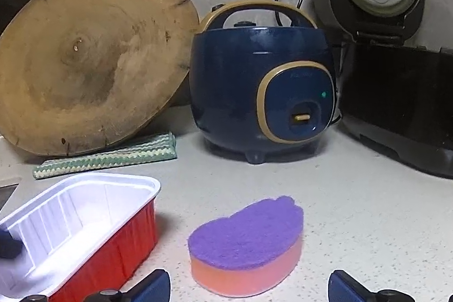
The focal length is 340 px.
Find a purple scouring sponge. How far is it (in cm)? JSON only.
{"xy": [242, 254], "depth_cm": 24.1}
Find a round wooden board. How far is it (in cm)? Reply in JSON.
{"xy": [90, 60], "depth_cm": 47.4}
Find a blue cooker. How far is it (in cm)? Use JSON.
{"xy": [262, 84], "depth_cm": 39.4}
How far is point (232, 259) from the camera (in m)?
0.235
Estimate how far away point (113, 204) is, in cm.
27.3
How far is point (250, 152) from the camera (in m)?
0.464
